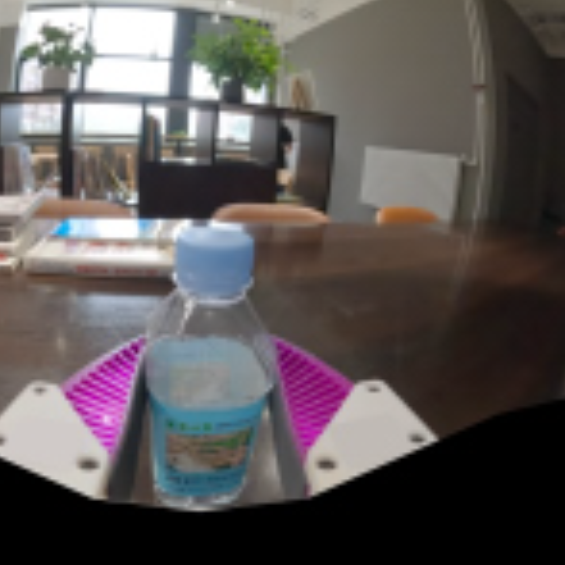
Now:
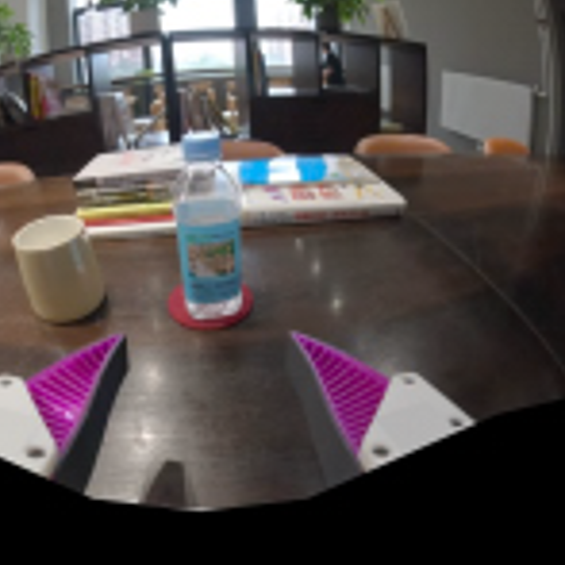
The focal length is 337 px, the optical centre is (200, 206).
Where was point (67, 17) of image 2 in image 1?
[11, 62]
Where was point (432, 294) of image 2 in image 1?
hidden
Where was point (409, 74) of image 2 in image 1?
[315, 147]
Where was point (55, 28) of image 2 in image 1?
out of view
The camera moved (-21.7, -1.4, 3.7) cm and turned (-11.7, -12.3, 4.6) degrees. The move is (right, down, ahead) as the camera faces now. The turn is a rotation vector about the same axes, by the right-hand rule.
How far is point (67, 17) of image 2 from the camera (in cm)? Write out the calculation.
In image 1: (11, 62)
Lens distortion: too large to triangulate
Depth ≈ 524.0 cm
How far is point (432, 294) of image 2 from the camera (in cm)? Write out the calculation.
In image 1: hidden, so can't triangulate
Depth ≈ 30.2 cm
